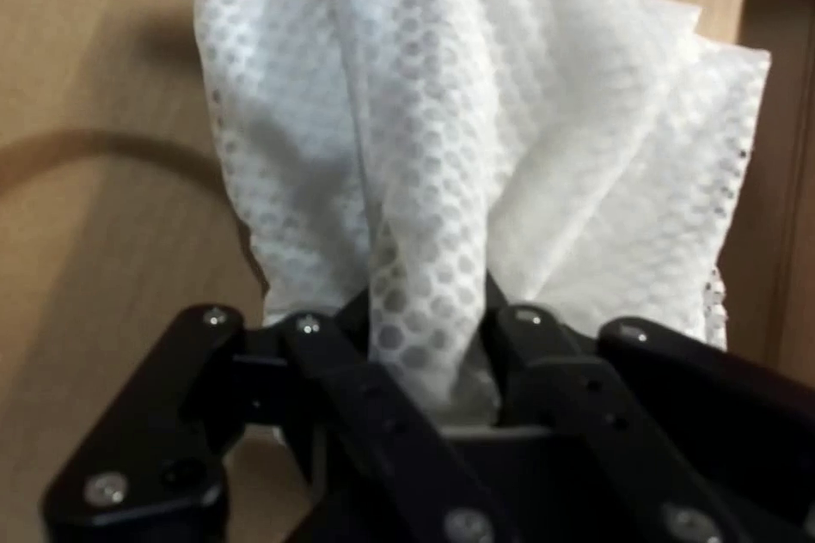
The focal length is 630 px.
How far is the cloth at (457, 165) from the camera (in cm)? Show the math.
Real span ≈ 13.7 cm
Edge pixels: (242, 219), (762, 89)
Span in the image = √((762 - 242)² + (219 - 89)²) = 536 px
Distance from the camera = focal length · real span / span in the image = 630 · 13.7 / 536 = 16.1 cm
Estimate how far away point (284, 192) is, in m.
0.156
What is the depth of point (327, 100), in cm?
15.3
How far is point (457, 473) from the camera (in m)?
0.076
